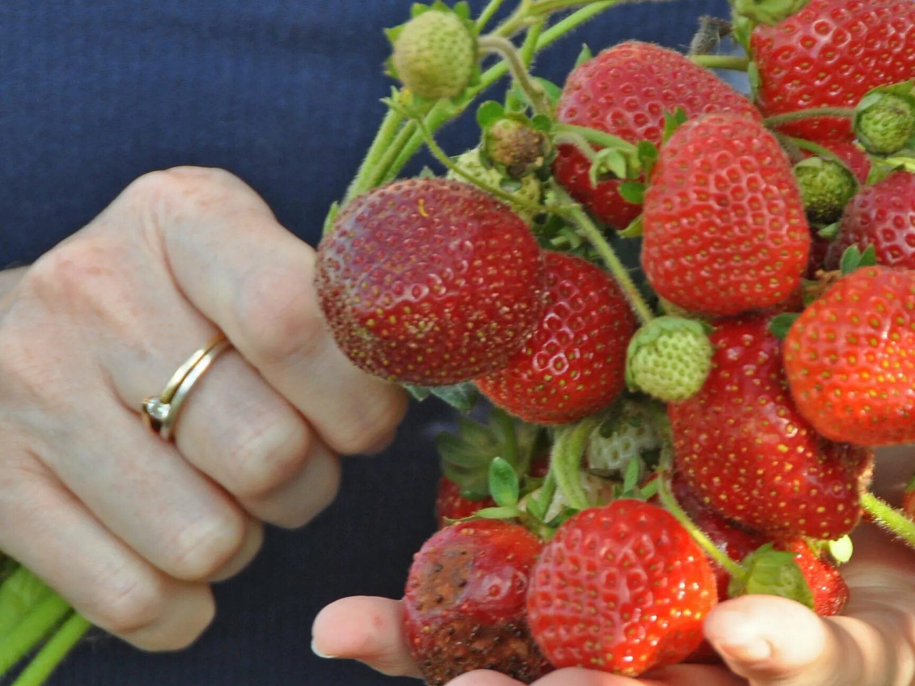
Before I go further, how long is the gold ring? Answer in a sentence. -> In real life, the gold ring is about 2.0 centimeters long.
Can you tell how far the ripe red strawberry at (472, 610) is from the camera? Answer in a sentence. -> Along the camera's viewing axis, the ripe red strawberry at (472, 610) is 31.1 centimeters out.
